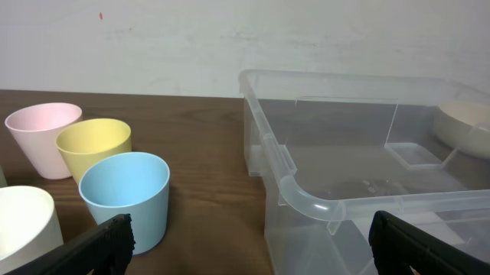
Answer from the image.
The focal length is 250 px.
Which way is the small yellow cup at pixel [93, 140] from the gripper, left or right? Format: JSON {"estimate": "left"}
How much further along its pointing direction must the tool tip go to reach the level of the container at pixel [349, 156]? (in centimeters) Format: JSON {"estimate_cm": 30.6}
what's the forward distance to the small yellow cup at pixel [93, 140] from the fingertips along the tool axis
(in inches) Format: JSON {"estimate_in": 8.2}
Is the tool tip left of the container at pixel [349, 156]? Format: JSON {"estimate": true}
